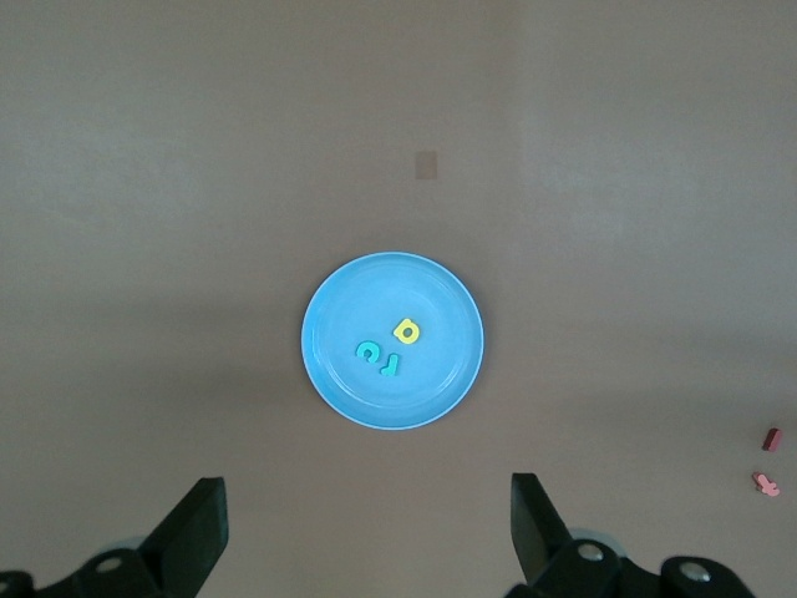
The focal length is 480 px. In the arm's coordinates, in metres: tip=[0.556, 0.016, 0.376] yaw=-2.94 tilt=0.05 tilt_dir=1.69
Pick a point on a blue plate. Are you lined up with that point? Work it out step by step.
Blue plate: pixel (437, 375)
Going straight down, the gripper lands at: (395, 311)
Gap right in the picture ≈ 0.047 m
Gap up in the picture ≈ -0.074 m
Picture right, in the arm's axes = (cos(yaw), sin(yaw)) = (cos(-2.94), sin(-2.94)) = (-0.980, -0.200)
Picture up, in the arm's axes = (-sin(yaw), cos(yaw)) = (0.200, -0.980)
Move = gap right × picture right + gap up × picture up = 0.047 × (-0.980, -0.200) + (-0.074) × (0.200, -0.980) = (-0.061, 0.063) m
Goal = tip + move = (0.556, 0.016) + (-0.061, 0.063) = (0.495, 0.079) m
Length of the move = √((-0.061)² + 0.063²) = 0.088 m
Lined up (within 0.02 m)? 0.088 ≥ 0.02, so no
